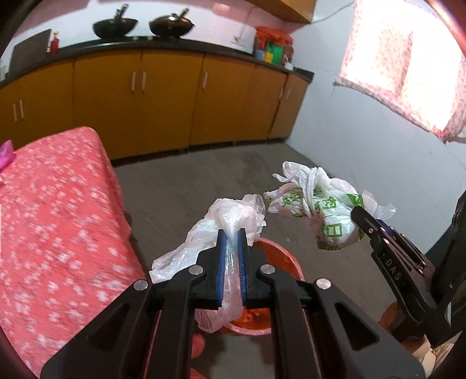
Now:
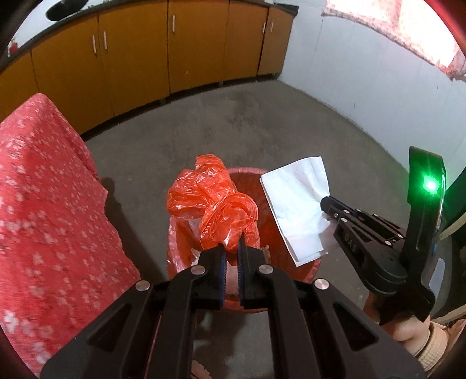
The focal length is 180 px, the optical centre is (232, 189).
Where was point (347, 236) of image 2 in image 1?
moved
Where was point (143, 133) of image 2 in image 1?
[161, 179]
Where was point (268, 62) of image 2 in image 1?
[279, 126]
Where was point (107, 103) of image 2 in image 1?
[132, 140]
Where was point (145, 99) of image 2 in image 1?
[166, 146]
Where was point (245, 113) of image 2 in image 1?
[253, 176]
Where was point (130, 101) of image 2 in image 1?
[153, 144]
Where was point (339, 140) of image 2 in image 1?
hidden
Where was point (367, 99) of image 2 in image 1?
[364, 167]
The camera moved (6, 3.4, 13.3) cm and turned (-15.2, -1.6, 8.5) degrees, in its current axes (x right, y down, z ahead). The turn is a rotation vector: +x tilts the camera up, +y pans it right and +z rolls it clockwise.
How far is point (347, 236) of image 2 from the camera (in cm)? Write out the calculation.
Match in image 1: it moved, so can't triangulate
Estimated depth: about 12.5 cm
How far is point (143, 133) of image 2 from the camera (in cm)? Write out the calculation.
Match in image 1: (161, 179)
Lens distortion: too large to triangulate
Estimated depth: about 85.1 cm
